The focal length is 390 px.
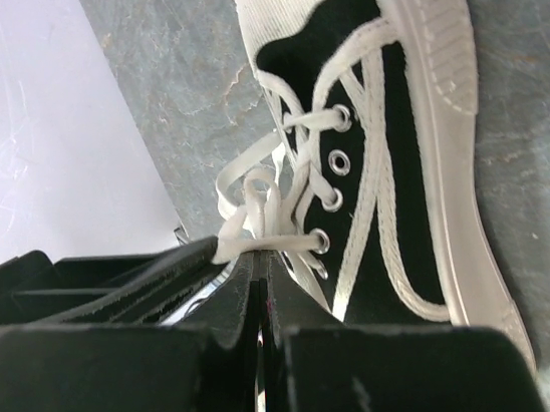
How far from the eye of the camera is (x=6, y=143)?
517mm

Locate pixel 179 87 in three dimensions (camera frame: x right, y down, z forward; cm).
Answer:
(-8.8, -10.9, 35.7)

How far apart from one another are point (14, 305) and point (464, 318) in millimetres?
170

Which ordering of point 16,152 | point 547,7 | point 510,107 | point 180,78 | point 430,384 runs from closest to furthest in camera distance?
point 430,384 < point 547,7 < point 510,107 < point 180,78 < point 16,152

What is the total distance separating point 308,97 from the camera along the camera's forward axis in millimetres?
144

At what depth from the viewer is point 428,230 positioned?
139 mm

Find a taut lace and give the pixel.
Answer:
[269, 243]

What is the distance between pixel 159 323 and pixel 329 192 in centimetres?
7.3

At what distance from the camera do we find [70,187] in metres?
0.581

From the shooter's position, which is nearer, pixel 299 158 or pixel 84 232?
pixel 299 158

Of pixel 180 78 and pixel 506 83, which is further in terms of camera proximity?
pixel 180 78

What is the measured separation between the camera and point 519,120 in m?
0.133

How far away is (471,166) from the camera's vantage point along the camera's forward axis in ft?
0.469

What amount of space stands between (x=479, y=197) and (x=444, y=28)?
0.244 feet

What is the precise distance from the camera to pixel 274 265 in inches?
4.59

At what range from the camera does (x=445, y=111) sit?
0.412ft

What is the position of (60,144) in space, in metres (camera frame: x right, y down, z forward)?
(-0.309, -0.088, 0.555)

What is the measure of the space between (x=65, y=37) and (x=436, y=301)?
22.40 inches
